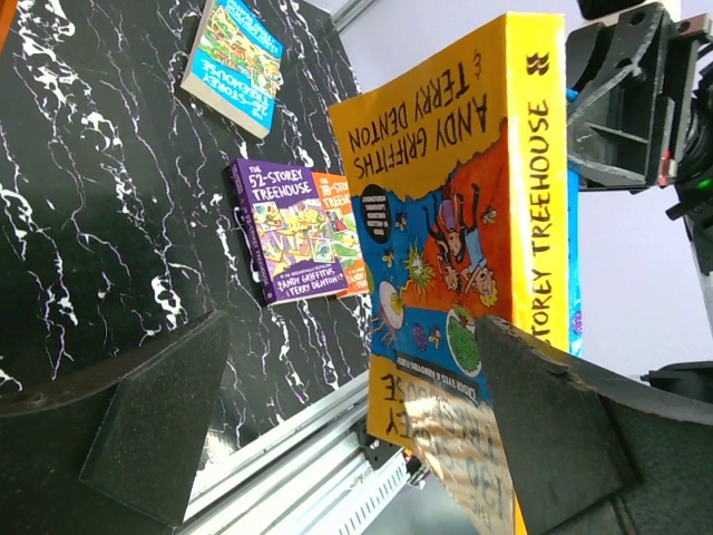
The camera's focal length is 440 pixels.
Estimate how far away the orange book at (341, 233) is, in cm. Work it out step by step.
Physical size: about 20.3 cm
Edge pixels: (330, 173), (353, 295)
Apparent size = sqrt((353 - 330)^2 + (295 - 173)^2) = 124 px
Depth = focal length * physical size / apparent size = 440 * 20.3 / 124 = 72.0 cm
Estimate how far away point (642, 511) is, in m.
0.068
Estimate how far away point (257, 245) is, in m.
0.553
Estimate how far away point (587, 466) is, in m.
0.081
